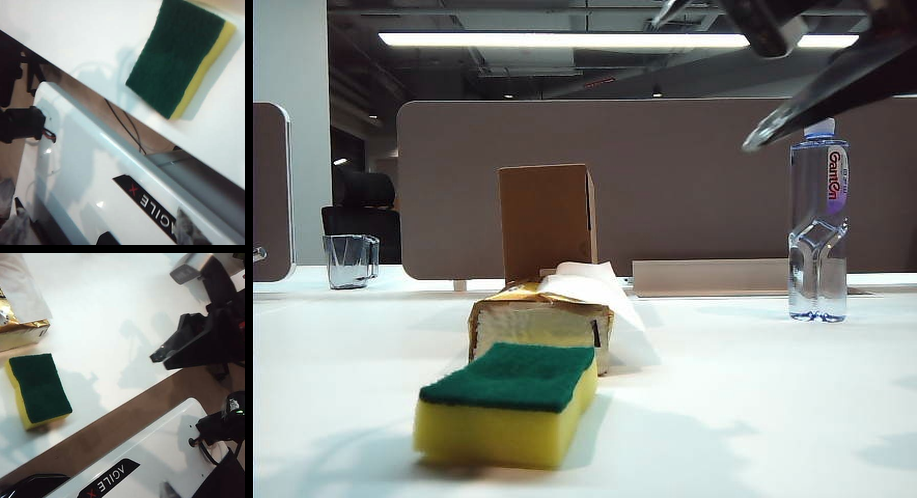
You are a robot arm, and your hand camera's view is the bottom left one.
the sponge seen at column 39, row 390 left/right from fingers (centimetres): left by 9
the sponge seen at column 39, row 390 distance along gripper axis (centimetres): 27
